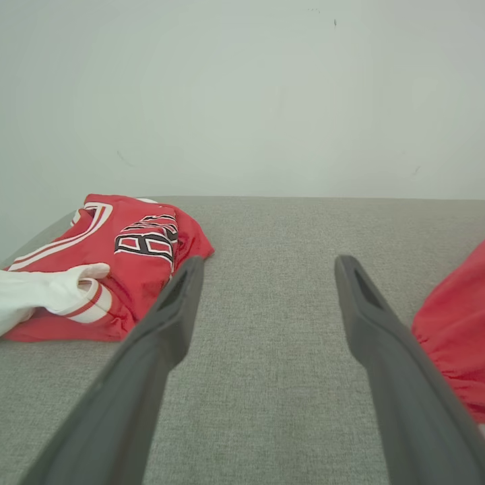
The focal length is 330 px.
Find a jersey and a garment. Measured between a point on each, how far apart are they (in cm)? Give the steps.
Jersey: at (134, 234), depth: about 29.3 cm
Garment: at (83, 285), depth: about 23.8 cm
Offset in the image plane: about 4.4 cm
Depth offset = 29.3 - 23.8 = 5.5 cm
Total distance = sqrt(offset in the image plane^2 + depth offset^2) = sqrt(4.4^2 + 5.5^2) = 7.0 cm
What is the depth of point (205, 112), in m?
0.62
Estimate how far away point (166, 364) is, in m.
0.08
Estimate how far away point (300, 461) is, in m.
0.19
